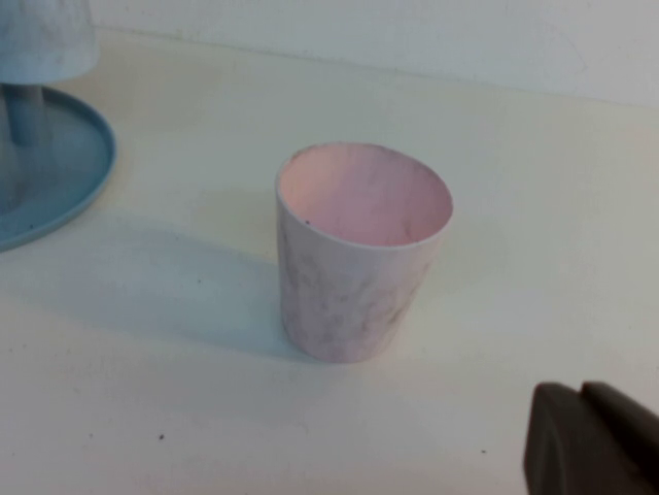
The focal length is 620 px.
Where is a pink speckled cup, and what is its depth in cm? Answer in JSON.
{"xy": [365, 210], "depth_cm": 32.2}
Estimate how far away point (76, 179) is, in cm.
39.1
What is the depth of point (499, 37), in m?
0.568
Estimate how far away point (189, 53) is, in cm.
55.5
